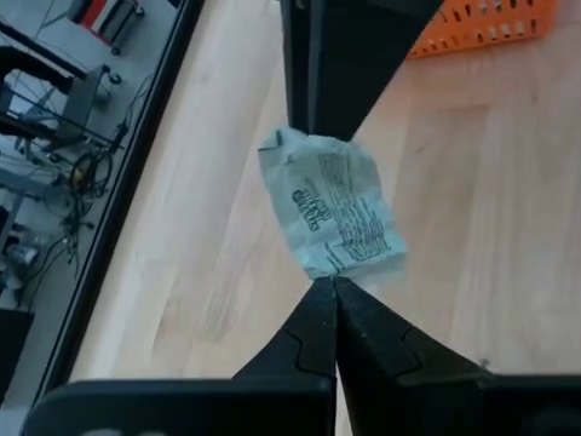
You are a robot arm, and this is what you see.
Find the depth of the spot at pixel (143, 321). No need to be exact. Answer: The distance between the lens and the spot at pixel (143, 321) is 14 inches.
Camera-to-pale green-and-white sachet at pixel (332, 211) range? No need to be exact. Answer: The distance between the lens and the pale green-and-white sachet at pixel (332, 211) is 4 inches.
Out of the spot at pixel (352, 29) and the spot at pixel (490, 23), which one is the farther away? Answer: In this photo, of the spot at pixel (352, 29) and the spot at pixel (490, 23), the more distant one is the spot at pixel (490, 23).
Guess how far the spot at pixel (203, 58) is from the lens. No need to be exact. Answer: The estimated depth of the spot at pixel (203, 58) from the camera is 17 inches.
